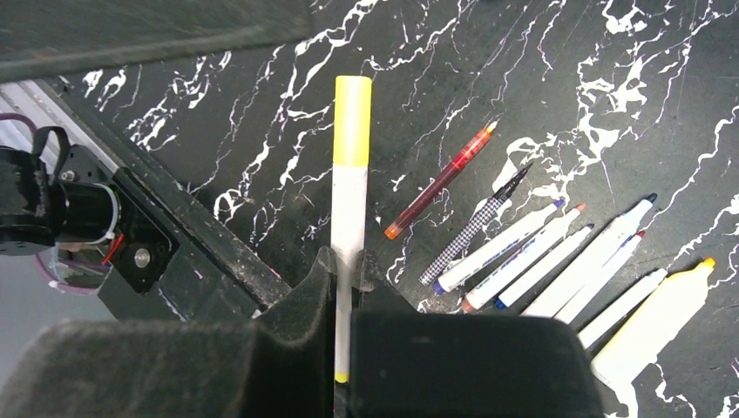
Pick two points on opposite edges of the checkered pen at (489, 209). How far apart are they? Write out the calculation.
Physical size ≈ 12.0 cm
Edge pixels: (422, 282), (532, 164)
Apparent size = √((532 - 422)² + (282 - 164)²) = 161 px
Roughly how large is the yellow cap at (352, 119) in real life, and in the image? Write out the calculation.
Physical size ≈ 3.0 cm
Edge pixels: (350, 165), (354, 76)
Apparent size = √((354 - 350)² + (165 - 76)²) = 89 px
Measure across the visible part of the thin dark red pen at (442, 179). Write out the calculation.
Physical size ≈ 12.0 cm
Edge pixels: (388, 237), (496, 123)
Apparent size = √((496 - 388)² + (237 - 123)²) = 157 px
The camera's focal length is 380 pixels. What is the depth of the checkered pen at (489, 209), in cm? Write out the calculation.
Distance from the camera = focal length · physical size / apparent size = 380 · 12.0 / 161 = 28.3 cm
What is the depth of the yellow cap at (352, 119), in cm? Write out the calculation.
Distance from the camera = focal length · physical size / apparent size = 380 · 3.0 / 89 = 12.8 cm
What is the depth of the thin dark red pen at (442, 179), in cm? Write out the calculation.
Distance from the camera = focal length · physical size / apparent size = 380 · 12.0 / 157 = 29.0 cm
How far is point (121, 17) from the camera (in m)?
0.08
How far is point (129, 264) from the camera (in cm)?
39.7
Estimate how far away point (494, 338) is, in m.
0.03
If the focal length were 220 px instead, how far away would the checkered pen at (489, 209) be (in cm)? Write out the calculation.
Distance from the camera = focal length · physical size / apparent size = 220 · 12.0 / 161 = 16.4 cm
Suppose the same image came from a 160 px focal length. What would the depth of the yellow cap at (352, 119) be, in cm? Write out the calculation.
Distance from the camera = focal length · physical size / apparent size = 160 · 3.0 / 89 = 5.4 cm
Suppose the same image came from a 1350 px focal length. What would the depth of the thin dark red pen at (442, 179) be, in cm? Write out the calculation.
Distance from the camera = focal length · physical size / apparent size = 1350 · 12.0 / 157 = 103.2 cm
